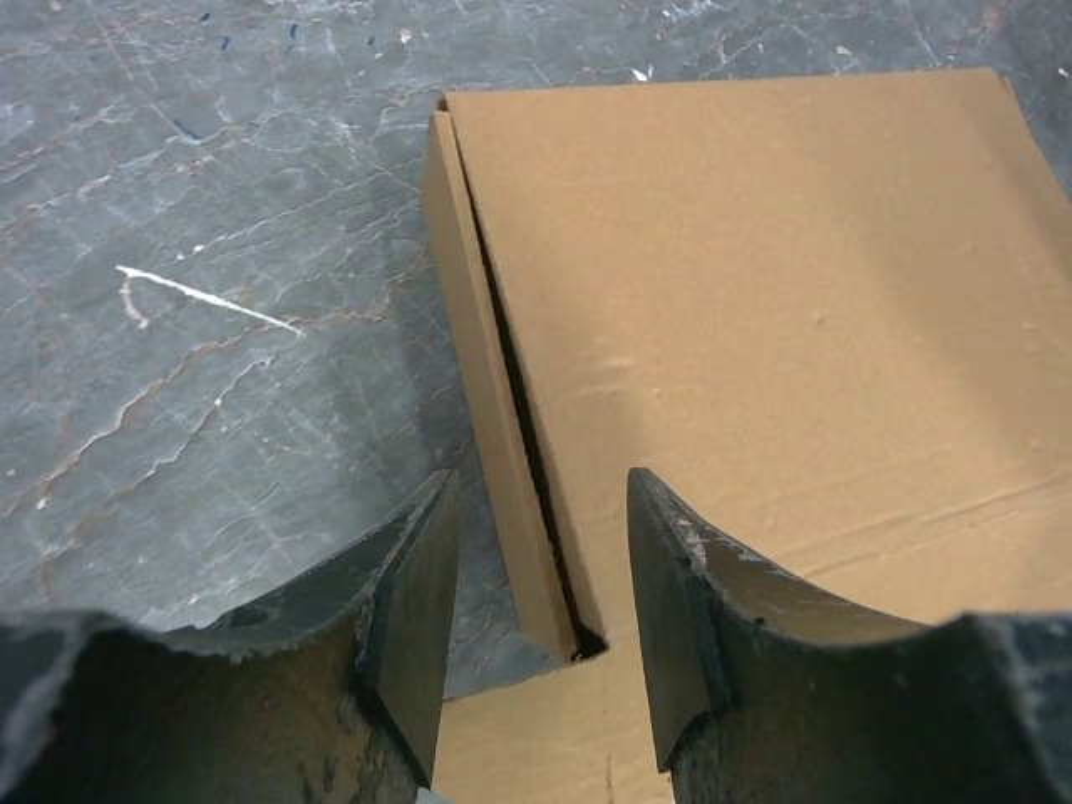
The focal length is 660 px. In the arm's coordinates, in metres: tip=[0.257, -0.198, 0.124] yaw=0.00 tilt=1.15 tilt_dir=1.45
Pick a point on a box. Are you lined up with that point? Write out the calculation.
Box: pixel (783, 293)
Where the gripper would land if lowered straight down: (507, 500)
Offset right in the picture ≈ 0.095 m
Offset up in the picture ≈ 0.071 m
Picture right, in the arm's axes = (cos(yaw), sin(yaw)) = (cos(0.00), sin(0.00)) = (1.000, 0.000)
Picture up, in the arm's axes = (-sin(yaw), cos(yaw)) = (0.000, 1.000)
Move = offset right × picture right + offset up × picture up = 0.095 × (1.000, 0.000) + 0.071 × (0.000, 1.000) = (0.095, 0.071) m
Target = tip + move = (0.257, -0.198) + (0.095, 0.071) = (0.352, -0.127) m
Distance to move = √(0.095² + 0.071²) = 0.119 m
Lined up (within 0.02 m)? 0.119 ≥ 0.02, so no
